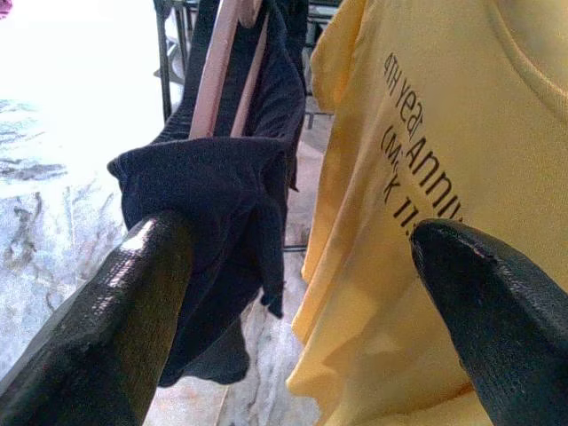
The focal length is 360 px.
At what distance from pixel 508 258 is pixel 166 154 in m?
0.09

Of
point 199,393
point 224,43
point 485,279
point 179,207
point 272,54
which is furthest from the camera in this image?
point 199,393

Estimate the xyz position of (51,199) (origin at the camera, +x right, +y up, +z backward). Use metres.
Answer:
(-0.659, 0.039, -1.009)

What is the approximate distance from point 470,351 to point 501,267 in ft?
0.07

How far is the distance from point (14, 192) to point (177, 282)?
118.3 cm

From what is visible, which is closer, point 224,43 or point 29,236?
point 224,43

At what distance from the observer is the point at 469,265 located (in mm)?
80

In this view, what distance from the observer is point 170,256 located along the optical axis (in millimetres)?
81

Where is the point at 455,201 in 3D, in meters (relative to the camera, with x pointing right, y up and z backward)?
(0.103, 0.008, -0.223)

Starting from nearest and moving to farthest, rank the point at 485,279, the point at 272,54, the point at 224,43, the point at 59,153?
the point at 485,279
the point at 224,43
the point at 272,54
the point at 59,153

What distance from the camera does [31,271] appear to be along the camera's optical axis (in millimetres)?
861

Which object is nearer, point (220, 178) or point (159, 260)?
point (159, 260)

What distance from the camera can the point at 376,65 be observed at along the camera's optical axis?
1.172 ft

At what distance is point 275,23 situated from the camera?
217mm

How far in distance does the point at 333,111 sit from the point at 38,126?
3.751ft

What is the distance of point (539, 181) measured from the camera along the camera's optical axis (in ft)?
0.52

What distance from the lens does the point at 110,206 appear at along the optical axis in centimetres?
102.2

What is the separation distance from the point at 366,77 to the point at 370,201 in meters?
0.14

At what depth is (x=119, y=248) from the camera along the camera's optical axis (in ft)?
0.25

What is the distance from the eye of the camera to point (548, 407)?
2.41 inches

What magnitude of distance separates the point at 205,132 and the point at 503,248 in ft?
0.38

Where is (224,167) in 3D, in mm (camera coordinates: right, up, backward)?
(-19, 14, -111)

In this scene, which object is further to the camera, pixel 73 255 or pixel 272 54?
pixel 73 255
